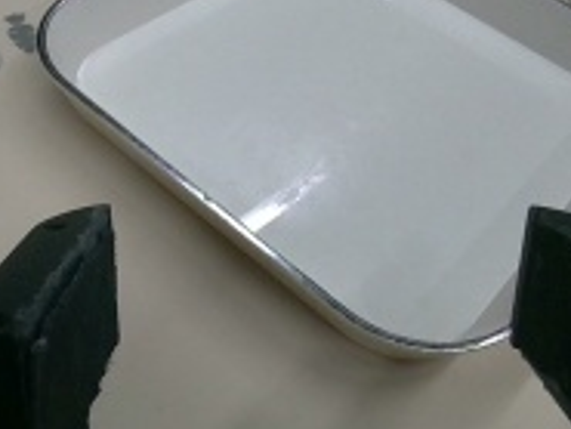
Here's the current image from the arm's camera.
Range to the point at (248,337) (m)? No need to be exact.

0.16

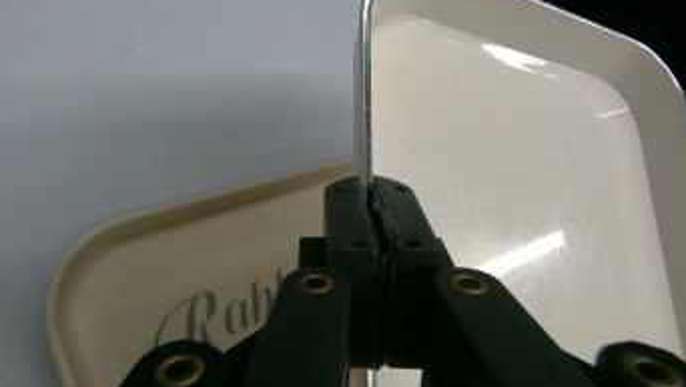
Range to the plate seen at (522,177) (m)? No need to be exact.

0.18

